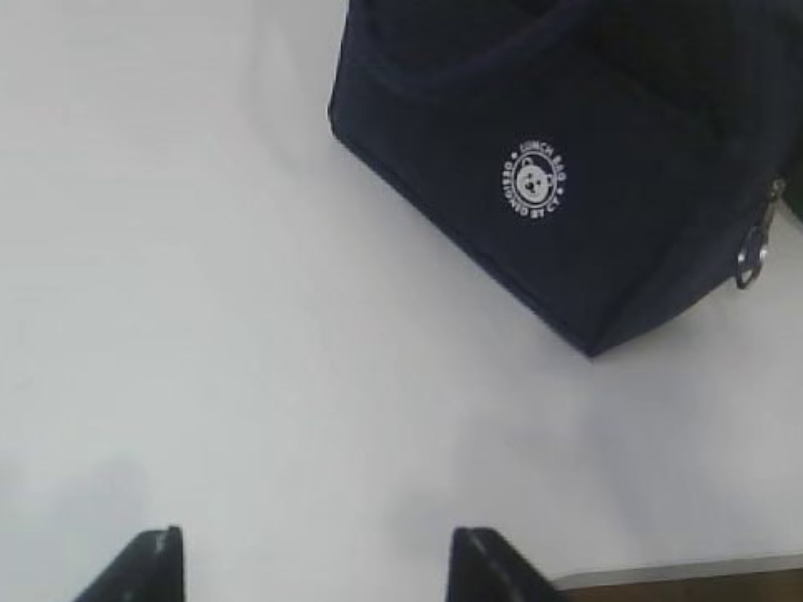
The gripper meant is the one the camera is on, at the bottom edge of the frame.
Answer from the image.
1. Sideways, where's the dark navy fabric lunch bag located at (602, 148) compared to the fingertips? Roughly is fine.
right by 107 millimetres
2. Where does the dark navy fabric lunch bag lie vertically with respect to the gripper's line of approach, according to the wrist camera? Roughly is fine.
up by 45 millimetres
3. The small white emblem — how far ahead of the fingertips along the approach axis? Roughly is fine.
about 242 millimetres
